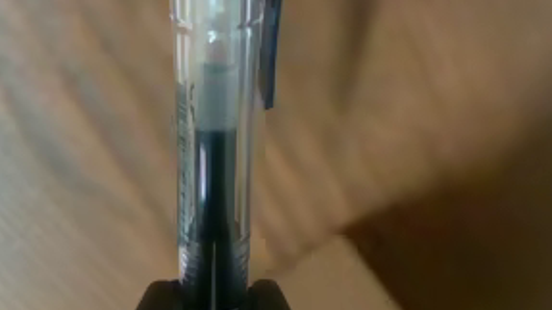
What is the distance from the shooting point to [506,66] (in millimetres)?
227

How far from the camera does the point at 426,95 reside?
222 millimetres

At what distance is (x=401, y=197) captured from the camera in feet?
0.78

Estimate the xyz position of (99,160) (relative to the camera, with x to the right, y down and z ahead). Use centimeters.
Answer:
(-5.8, 0.2, 19.9)

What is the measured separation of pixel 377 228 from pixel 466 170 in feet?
0.13

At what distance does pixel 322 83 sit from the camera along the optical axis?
0.688 ft

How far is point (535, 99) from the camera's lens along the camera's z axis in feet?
0.77

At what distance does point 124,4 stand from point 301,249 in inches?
4.30

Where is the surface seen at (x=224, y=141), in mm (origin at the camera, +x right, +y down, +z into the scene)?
(-7, -2, 84)

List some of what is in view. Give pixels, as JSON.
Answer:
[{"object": "clear pen", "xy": [222, 35]}]

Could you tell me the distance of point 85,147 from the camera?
0.20 meters

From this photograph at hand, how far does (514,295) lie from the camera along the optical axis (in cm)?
27.1

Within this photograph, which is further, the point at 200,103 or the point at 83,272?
the point at 83,272

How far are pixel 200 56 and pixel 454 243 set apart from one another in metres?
0.20

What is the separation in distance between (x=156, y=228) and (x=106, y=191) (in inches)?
0.88

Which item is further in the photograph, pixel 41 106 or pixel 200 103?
pixel 41 106

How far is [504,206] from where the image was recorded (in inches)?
9.90

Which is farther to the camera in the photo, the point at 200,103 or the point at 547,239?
the point at 547,239
